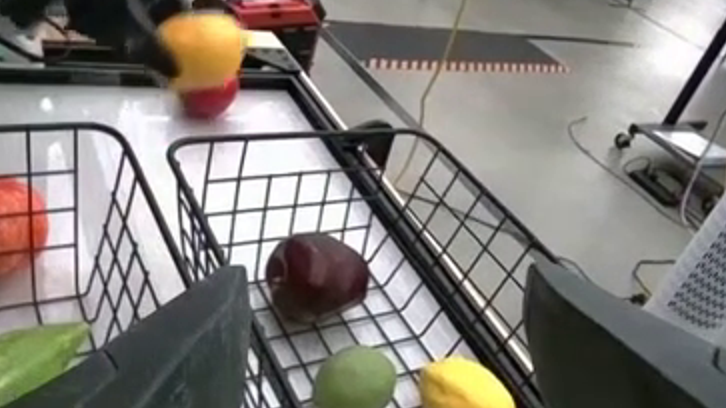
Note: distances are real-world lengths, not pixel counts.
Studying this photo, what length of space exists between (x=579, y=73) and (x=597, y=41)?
91.2 centimetres

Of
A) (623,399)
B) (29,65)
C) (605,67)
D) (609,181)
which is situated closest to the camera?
(623,399)

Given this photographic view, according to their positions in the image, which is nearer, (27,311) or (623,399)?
(623,399)

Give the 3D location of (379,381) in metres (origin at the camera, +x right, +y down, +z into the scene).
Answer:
(0.010, 0.116, 0.430)

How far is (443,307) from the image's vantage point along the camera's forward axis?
564mm

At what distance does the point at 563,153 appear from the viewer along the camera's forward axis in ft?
10.516

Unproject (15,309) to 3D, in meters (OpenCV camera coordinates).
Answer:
(-0.241, 0.073, 0.438)

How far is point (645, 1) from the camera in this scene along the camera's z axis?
19.148ft

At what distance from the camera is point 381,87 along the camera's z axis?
10.598 feet

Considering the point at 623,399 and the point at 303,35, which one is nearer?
the point at 623,399

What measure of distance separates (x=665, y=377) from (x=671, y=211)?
10.547 ft

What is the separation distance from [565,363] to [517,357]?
1.466 ft

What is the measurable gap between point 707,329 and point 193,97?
1.422m

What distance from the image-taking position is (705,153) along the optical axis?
3.150 m

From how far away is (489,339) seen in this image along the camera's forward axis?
0.534 meters

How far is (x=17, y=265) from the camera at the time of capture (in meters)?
0.446

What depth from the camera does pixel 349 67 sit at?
11.011ft

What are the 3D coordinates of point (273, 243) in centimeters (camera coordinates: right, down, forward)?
(-8.1, 3.5, 58.1)

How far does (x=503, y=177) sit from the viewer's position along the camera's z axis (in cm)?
283.3

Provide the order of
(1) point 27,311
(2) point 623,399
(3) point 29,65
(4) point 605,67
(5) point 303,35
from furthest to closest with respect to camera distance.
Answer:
(4) point 605,67, (5) point 303,35, (3) point 29,65, (1) point 27,311, (2) point 623,399

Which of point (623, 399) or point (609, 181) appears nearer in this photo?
point (623, 399)

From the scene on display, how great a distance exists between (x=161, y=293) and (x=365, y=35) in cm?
347.7

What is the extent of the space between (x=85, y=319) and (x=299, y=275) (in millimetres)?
154
